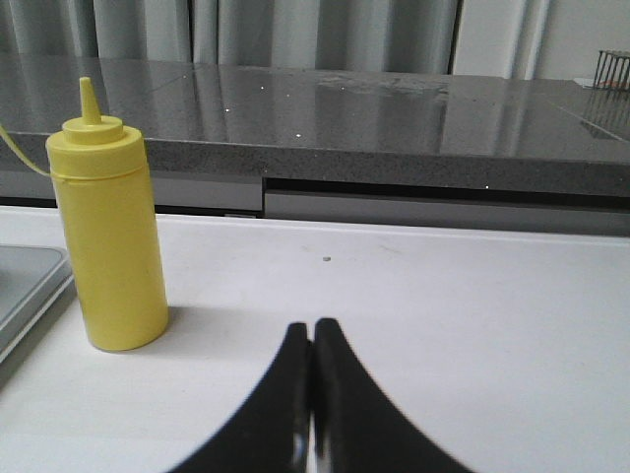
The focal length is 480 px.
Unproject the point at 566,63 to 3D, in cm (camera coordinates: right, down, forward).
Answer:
(55.9, -35.4, 107.4)

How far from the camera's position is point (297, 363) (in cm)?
9.1

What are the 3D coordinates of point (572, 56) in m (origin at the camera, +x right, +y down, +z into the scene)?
(0.568, -0.367, 1.068)

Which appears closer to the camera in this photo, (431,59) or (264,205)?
(264,205)

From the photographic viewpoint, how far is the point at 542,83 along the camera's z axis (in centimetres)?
102.7

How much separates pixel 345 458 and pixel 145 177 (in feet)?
0.999

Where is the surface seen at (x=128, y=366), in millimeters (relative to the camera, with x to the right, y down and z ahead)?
(-134, 103, 358)

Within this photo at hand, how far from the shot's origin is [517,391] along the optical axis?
0.348m

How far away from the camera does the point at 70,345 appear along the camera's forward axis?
37.7cm

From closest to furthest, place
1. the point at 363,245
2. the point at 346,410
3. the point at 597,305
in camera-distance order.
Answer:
the point at 346,410, the point at 597,305, the point at 363,245

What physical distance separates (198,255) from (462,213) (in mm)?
318

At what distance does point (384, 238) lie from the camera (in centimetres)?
55.9

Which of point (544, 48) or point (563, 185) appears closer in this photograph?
point (563, 185)

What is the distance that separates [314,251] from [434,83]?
608 mm

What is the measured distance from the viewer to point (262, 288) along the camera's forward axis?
45.9 centimetres

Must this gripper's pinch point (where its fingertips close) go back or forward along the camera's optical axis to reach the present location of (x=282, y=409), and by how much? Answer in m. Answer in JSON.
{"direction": "back", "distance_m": 0.040}

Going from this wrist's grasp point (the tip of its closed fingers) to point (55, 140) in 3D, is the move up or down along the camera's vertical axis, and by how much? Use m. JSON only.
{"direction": "up", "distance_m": 0.086}

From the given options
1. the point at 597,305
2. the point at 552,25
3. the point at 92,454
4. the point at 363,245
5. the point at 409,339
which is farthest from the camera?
the point at 552,25

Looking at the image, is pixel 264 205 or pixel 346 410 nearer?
pixel 346 410

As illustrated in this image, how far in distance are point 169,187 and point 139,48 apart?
694mm

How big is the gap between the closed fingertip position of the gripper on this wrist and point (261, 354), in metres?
0.270

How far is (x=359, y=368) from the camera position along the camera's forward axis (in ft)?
0.298

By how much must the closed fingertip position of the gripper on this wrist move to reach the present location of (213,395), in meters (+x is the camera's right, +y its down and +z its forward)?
(-0.071, 0.085, 0.218)

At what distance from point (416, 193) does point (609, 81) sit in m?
0.675

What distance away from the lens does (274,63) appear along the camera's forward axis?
1.149 metres

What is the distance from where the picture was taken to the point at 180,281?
46.7cm

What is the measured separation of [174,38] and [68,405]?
37.38 inches
